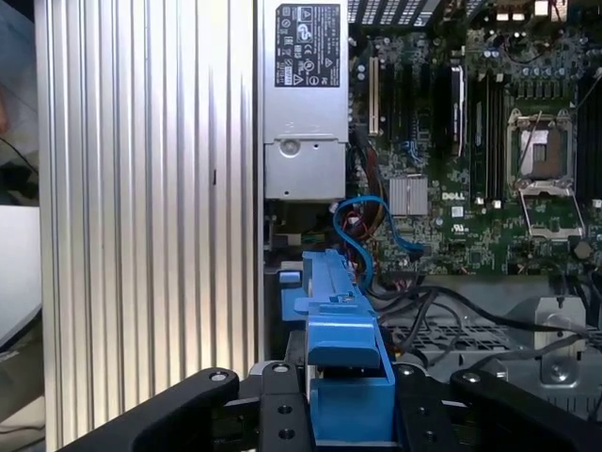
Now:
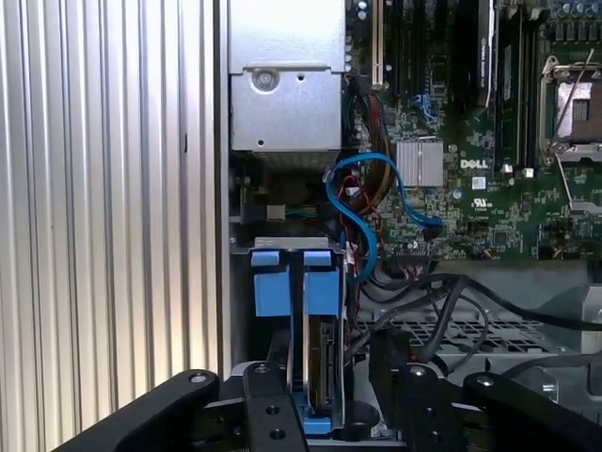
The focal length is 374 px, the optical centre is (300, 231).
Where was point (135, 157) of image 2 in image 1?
[173, 189]
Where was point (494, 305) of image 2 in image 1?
[471, 312]
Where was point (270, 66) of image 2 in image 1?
[294, 137]
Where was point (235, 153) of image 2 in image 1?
[268, 199]
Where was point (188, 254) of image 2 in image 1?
[217, 270]
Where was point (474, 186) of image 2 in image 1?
[453, 214]
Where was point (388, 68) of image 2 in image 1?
[383, 119]
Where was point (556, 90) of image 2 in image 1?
[519, 137]
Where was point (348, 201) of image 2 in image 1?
[350, 228]
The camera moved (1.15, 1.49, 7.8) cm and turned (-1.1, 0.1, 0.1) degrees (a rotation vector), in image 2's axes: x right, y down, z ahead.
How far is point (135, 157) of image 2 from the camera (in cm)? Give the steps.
In image 1: (173, 189)
Lens distortion: small
Without the rotation = (173, 189) rotated by (1.1, -0.1, -0.1) degrees = (172, 182)
Parallax in x = 172 − 135 = 37 px
Pixels from centre = 172 − 300 = -128 px
Depth = (focal length × move right − pixels from centre × move ahead) / parallax = (374 × 1.15 − (-128) × 7.8) / 37 = (430.1 − (-998.4)) / 37 = 1428.5 / 37 = 38.6 cm
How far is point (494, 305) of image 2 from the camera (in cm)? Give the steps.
In image 1: (471, 312)
Lens distortion: small
Without the rotation = (471, 312) rotated by (1.1, -0.1, -0.1) degrees = (470, 304)
Parallax in x = 470 − 494 = -24 px
Pixels from centre = 470 − 300 = 170 px
Depth = (focal length × move right − pixels from centre × move ahead) / parallax = (374 × 1.15 − 170 × 7.8) / (-24) = (430.1 − 1326) / (-24) = -895.9 / (-24) = 37.3 cm
